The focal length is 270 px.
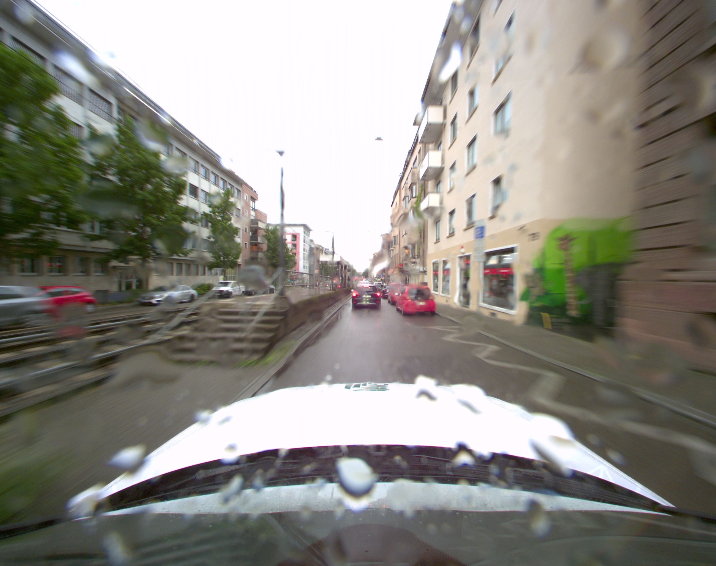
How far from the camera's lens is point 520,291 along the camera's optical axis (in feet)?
31.6

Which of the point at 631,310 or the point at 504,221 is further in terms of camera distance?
the point at 504,221

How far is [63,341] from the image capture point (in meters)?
7.04

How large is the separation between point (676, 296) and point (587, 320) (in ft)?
14.3

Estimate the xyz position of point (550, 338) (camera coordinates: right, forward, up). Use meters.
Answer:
(5.08, 7.25, -1.51)

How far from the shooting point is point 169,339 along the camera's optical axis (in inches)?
268

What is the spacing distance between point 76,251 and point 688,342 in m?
30.9

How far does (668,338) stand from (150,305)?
2394 centimetres

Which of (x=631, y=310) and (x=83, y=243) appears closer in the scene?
(x=631, y=310)

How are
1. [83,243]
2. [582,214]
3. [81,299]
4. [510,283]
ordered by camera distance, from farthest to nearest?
[83,243] > [81,299] > [510,283] > [582,214]

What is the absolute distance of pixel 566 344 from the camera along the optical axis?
646 centimetres

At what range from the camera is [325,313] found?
12.4 metres

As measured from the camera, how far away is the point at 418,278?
28.5 meters

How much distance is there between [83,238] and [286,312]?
1984 centimetres

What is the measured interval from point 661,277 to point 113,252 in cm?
2708

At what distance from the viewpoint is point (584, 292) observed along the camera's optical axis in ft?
28.3

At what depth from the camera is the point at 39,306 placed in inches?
365

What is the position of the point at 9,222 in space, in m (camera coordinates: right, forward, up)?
(-17.63, 13.36, 2.91)

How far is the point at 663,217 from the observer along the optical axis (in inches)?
196

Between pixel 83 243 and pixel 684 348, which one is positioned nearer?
pixel 684 348

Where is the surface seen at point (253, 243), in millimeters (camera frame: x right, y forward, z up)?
(-20513, 50358, 7017)

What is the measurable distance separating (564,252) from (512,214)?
2454mm

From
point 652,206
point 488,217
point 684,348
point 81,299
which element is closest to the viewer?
point 684,348
